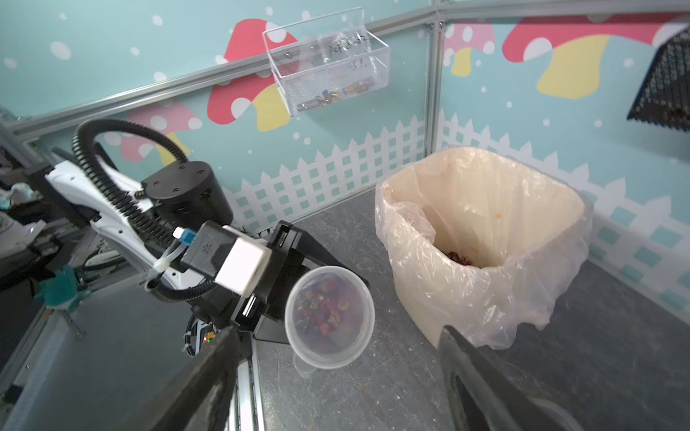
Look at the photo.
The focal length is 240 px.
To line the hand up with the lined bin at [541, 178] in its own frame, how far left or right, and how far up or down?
10.9 in to the right, 1.0 in down
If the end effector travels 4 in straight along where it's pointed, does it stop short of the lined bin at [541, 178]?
Yes
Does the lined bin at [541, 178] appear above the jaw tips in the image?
Yes
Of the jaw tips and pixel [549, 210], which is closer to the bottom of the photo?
The jaw tips
